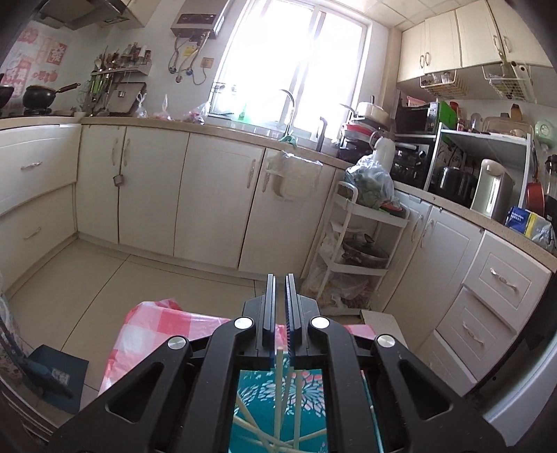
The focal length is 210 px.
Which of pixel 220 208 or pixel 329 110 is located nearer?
pixel 220 208

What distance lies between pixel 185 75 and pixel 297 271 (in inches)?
61.52

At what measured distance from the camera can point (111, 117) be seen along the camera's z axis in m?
0.758

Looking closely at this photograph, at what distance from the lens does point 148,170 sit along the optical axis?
904mm

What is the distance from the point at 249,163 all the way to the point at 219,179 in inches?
6.39

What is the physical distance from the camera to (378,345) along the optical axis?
6.4 cm

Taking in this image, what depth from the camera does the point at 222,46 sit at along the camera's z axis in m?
1.131

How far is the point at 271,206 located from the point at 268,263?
32.7cm

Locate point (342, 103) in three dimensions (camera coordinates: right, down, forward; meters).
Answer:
(0.530, -0.991, 1.469)

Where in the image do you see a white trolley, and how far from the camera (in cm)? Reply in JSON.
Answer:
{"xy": [358, 244], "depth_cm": 102.5}

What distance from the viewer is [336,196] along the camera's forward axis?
3.311ft

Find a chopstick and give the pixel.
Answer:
[278, 411]

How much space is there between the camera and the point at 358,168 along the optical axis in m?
0.880

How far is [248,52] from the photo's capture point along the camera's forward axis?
123.4 centimetres

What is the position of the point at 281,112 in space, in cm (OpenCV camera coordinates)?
(3.1, -85.8, 144.7)

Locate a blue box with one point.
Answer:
(56, 376)

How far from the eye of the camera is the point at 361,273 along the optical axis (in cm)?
97.7

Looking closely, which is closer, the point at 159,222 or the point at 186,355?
the point at 186,355

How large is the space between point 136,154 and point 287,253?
0.964 metres

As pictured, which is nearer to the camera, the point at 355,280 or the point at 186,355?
the point at 186,355
